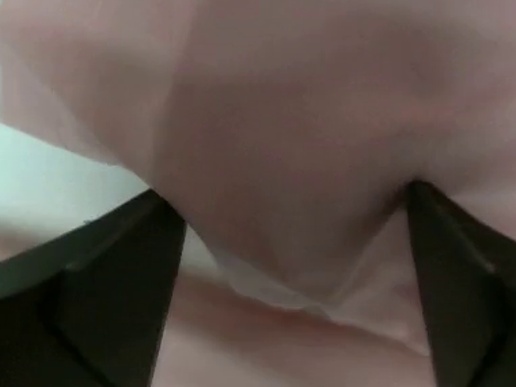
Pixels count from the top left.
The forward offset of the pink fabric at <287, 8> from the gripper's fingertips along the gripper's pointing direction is 0.9 in.
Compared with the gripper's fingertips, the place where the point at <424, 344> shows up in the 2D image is lower.
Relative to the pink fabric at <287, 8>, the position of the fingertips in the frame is lower.
